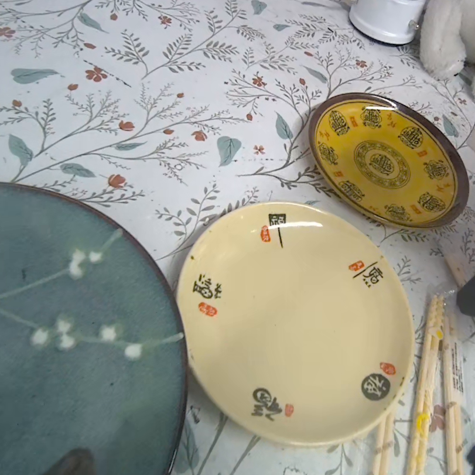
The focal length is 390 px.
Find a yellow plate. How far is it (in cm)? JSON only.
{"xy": [293, 300], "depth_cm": 25.2}
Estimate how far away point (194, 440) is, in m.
0.201
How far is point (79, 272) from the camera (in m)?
0.216
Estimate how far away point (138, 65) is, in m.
0.342
